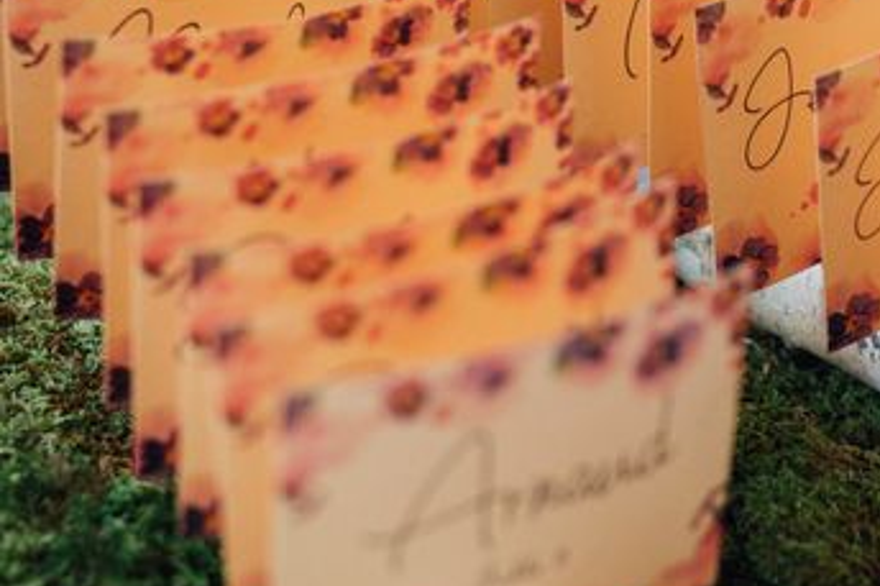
What's the depth of the orange place card @ (413, 333) in this frame?
Maybe 0.567 m.
What's the span of the orange place card @ (413, 333) along its longest direction?
Roughly 0.092 m.
